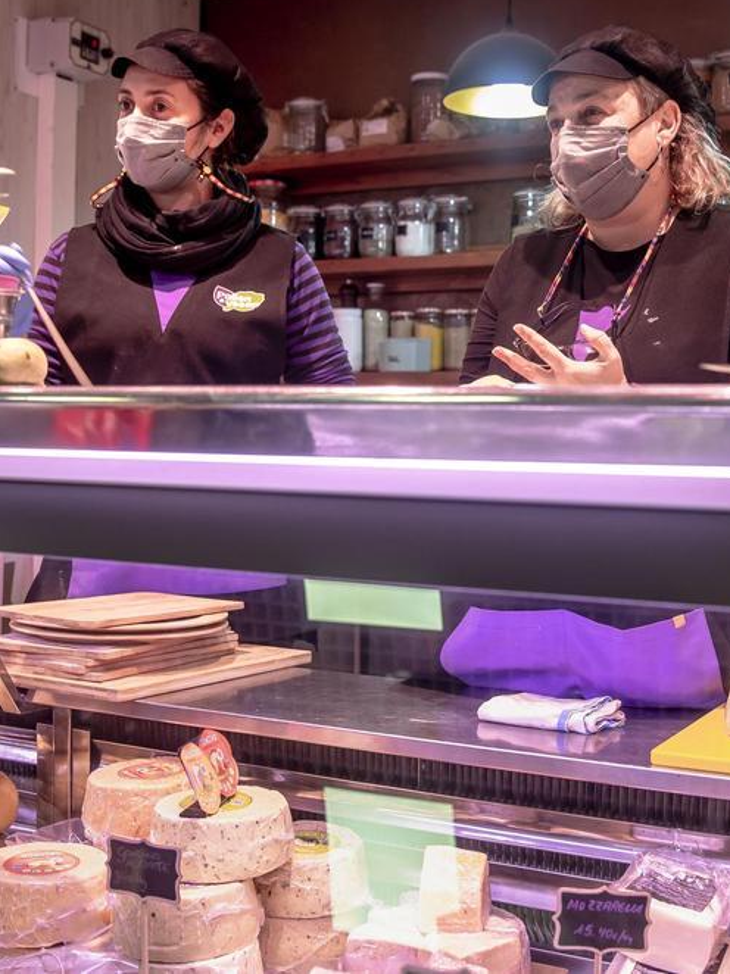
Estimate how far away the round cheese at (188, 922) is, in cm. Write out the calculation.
Endpoints: (112, 926), (263, 921)
Physical span ≈ 16.3 cm
Span in the image = √((263 − 112)² + (926 − 921)²) = 151 px
Focal length ≈ 1340 px
Depth = focal length × physical span / span in the image = 1340 × 16.3 / 151 = 144.6 cm
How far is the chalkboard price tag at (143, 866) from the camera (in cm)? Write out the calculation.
Endpoints: (107, 865), (179, 865)
Physical span ≈ 7.6 cm
Span in the image = 179 − 107 = 72 px
Depth = focal length × physical span / span in the image = 1340 × 7.6 / 72 = 141.4 cm
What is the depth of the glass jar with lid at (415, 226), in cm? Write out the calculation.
Endpoints: (415, 196), (415, 257)
Physical span ≈ 24.2 cm
Span in the image = 257 − 196 = 61 px
Depth = focal length × physical span / span in the image = 1340 × 24.2 / 61 = 531.6 cm
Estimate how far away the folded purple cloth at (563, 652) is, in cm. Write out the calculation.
Endpoints: (439, 655), (719, 661)
Physical span ≈ 31.1 cm
Span in the image = √((719 − 439)² + (661 − 655)²) = 280 px
Depth = focal length × physical span / span in the image = 1340 × 31.1 / 280 = 148.8 cm
